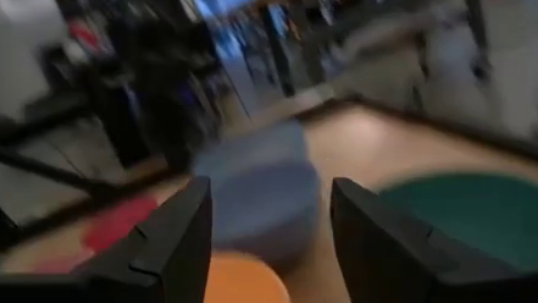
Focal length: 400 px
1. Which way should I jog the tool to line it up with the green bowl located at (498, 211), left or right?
right
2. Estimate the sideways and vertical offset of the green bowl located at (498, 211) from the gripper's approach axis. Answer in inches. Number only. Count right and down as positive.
7.9, 4.5
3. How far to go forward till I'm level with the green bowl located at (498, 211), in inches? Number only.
6.8
